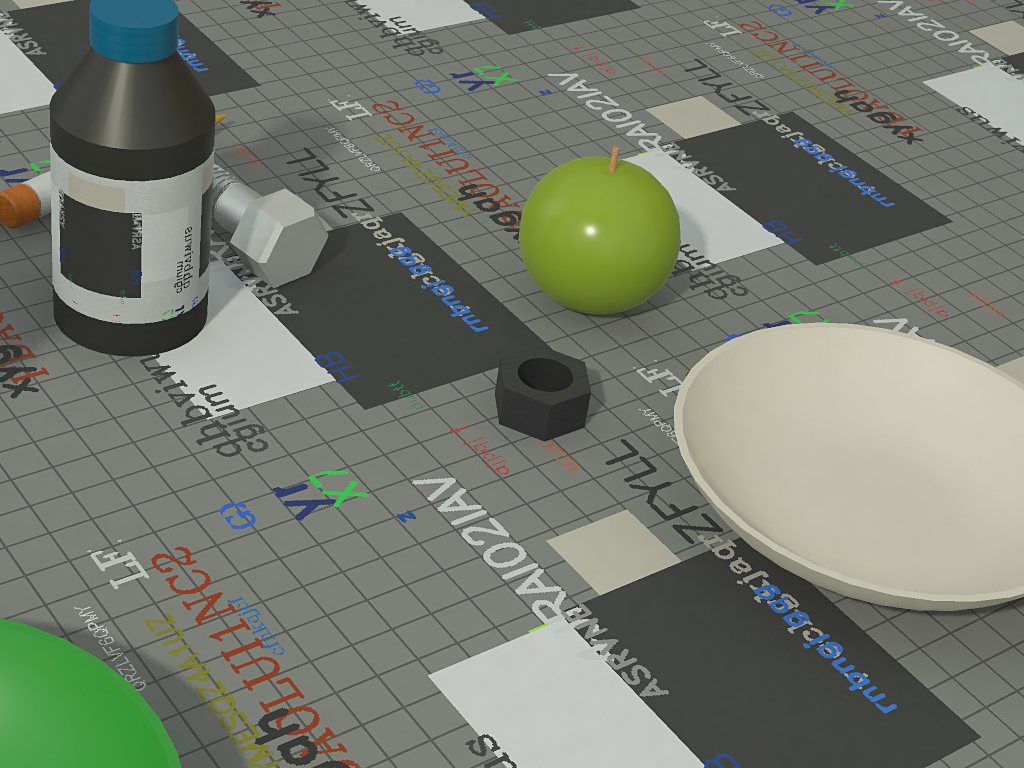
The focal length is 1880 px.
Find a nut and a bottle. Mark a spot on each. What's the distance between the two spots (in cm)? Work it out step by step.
Nut: at (542, 393), depth ≈ 68.4 cm
Bottle: at (131, 186), depth ≈ 65.4 cm
Difference in the image plane ≈ 16.0 cm
Depth difference = 68.4 − 65.4 = 3.0 cm
Total distance = √(difference in the image plane² + depth difference²) = √(16.0² + 3.0²) = 16.3 cm
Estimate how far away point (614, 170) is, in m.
0.733
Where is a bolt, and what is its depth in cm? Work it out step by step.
Position in the image: (268, 229)
Edges: (237, 253), (281, 190)
Apparent size = √((281 − 237)² + (253 − 190)²) = 77 px
Real size ≈ 3.1 cm
Distance from the camera = focal length × real size ÷ apparent size = 1880 × 3.1 ÷ 77 = 75.7 cm
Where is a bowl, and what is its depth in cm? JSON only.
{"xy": [863, 461], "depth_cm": 69.8}
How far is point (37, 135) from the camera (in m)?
0.815
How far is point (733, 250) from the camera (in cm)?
81.3
